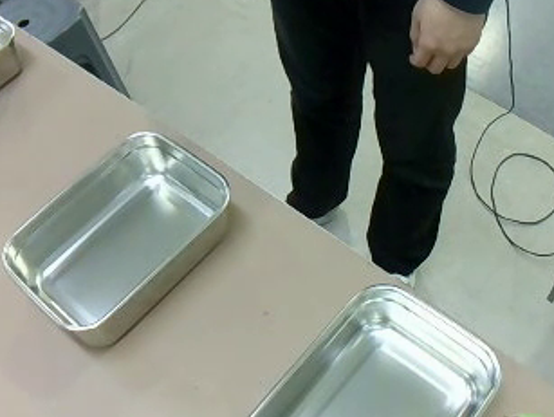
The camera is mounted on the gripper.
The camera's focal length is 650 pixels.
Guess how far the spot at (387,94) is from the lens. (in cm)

Around 103.2 cm.

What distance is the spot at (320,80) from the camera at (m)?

Close to 1.192 m.

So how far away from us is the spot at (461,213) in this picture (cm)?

It's about 163.9 cm away.

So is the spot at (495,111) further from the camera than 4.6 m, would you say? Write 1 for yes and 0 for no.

0

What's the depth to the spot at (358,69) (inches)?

Close to 46.8 in.

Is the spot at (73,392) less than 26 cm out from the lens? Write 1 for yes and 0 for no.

0

